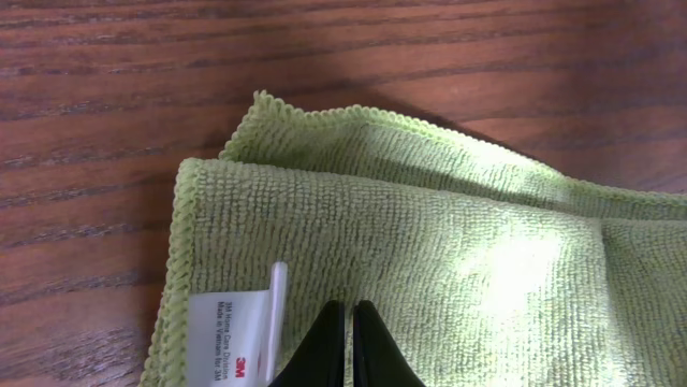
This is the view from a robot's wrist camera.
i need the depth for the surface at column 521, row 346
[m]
The surface at column 521, row 346 sits about 0.111 m away.
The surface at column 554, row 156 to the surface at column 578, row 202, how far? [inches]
Roughly 0.8 in.
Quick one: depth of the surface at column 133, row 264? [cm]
Maybe 9.4 cm.
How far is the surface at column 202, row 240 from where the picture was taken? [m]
The surface at column 202, row 240 sits about 0.080 m away.
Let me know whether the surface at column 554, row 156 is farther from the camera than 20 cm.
no
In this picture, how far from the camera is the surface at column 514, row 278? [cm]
I'd say 10.8 cm.
